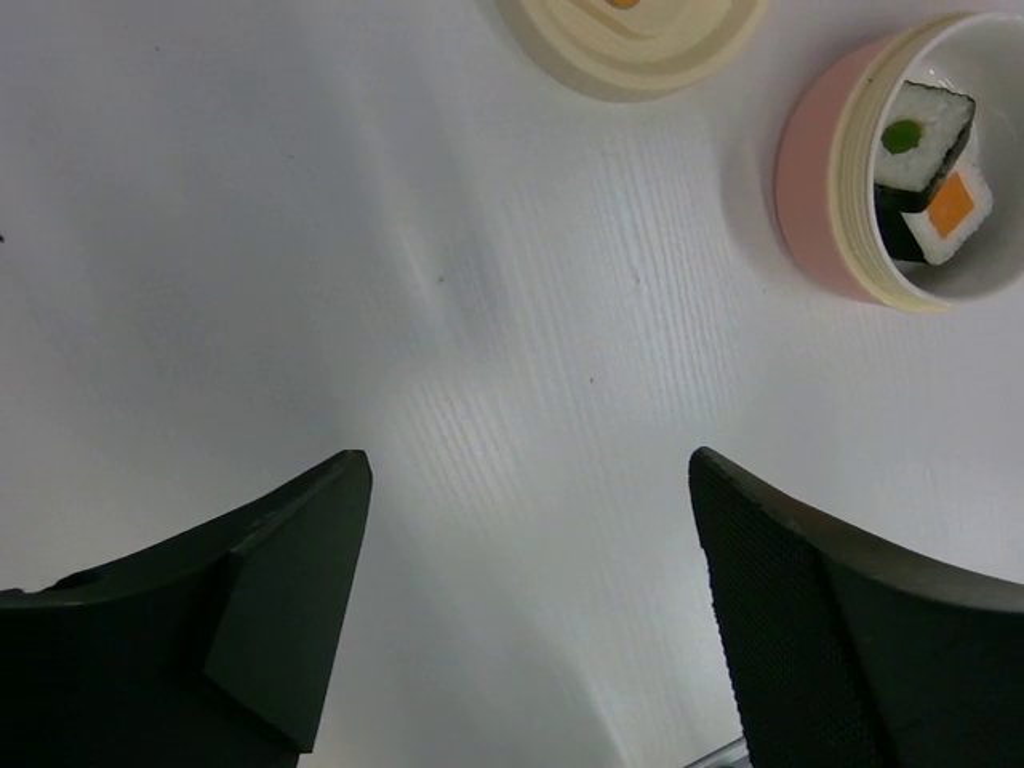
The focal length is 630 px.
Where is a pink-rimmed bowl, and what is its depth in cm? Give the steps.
Location: (965, 52)
Endpoints: (899, 34), (899, 307)
Apparent size = 307 - 34 = 273 px
Actual size ≈ 10.5 cm
Depth = focal length × actual size / apparent size = 630 × 10.5 / 273 = 24.2 cm
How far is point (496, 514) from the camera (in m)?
0.280
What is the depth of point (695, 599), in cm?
32.0
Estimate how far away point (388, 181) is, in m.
0.239
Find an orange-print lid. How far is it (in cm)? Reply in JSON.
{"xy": [613, 48], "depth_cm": 23.6}
